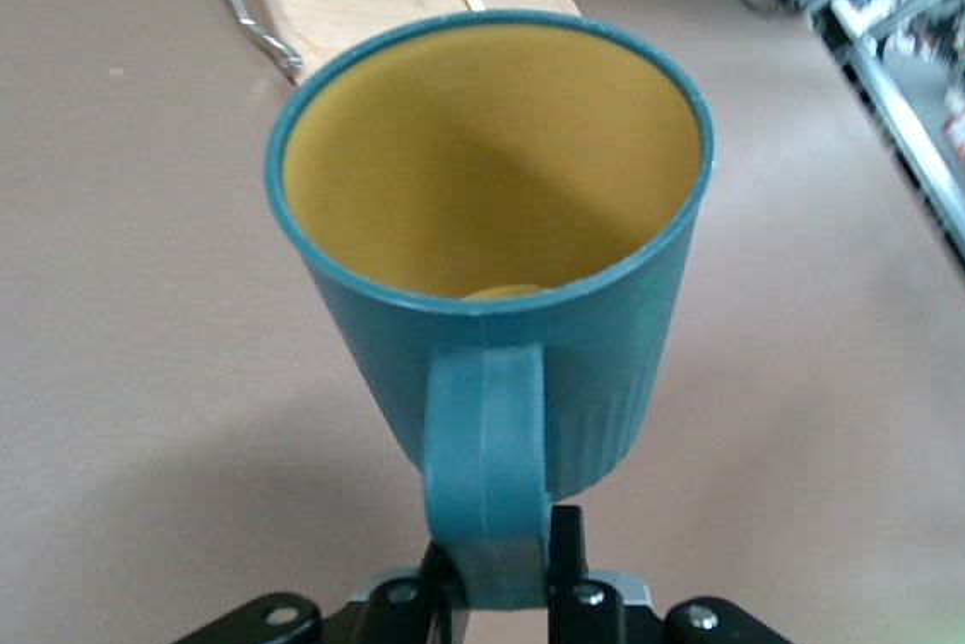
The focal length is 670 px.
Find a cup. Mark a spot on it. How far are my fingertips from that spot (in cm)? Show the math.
Where the fingertips would meet: pixel (511, 542), depth ≈ 16.4 cm
Cup: pixel (488, 177), depth ≈ 17.6 cm
Forward = object depth - fingertip depth = 17.6 - 16.4 = 1.2 cm
Right of the fingertips ≈ -0.7 cm
Down from the fingertips ≈ -9.3 cm
Total distance = √(forward² + right² + down²) = √(1.2² + (-0.7)² + (-9.3)²) = 9.4 cm
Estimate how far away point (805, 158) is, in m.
0.97
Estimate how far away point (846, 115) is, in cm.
129.7
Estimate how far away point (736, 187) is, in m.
0.74
